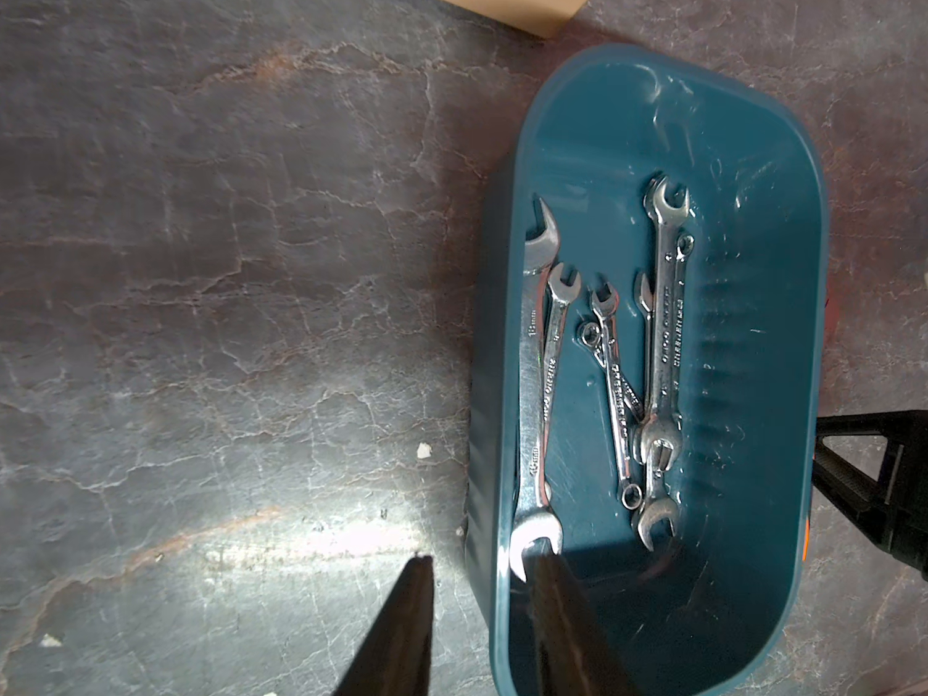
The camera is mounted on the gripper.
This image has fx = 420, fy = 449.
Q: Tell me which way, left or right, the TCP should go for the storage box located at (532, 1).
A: right
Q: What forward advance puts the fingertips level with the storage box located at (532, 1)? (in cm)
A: 15.7 centimeters
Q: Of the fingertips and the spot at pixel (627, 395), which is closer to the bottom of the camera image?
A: the fingertips
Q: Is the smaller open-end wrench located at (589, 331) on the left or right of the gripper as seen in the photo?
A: right
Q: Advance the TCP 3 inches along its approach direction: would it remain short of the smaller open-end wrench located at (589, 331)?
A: yes
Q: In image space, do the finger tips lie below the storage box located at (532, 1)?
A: yes
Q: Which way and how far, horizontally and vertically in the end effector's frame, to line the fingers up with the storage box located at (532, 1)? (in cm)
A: right: 2.1 centimeters, then up: 12.9 centimeters
